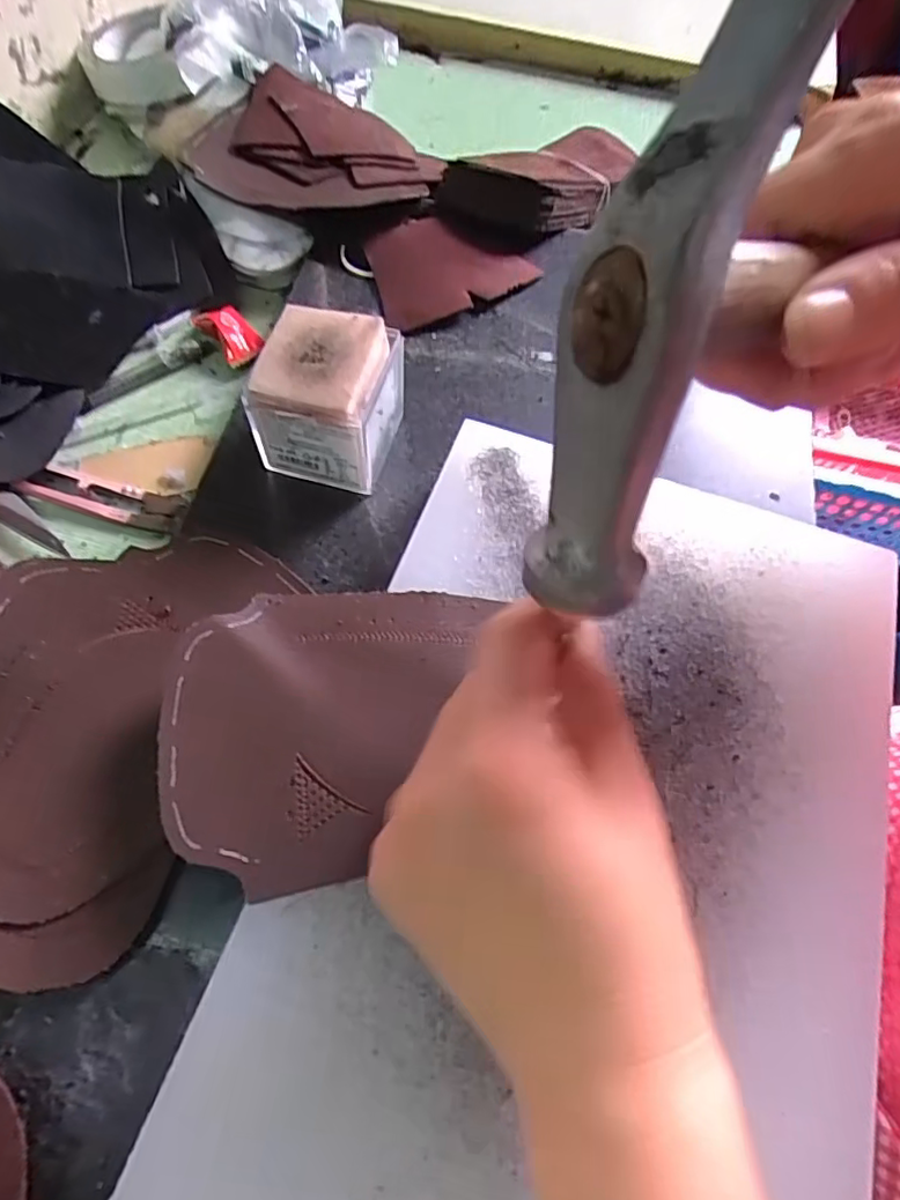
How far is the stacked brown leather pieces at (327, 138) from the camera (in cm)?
41.6
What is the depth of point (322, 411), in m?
0.274
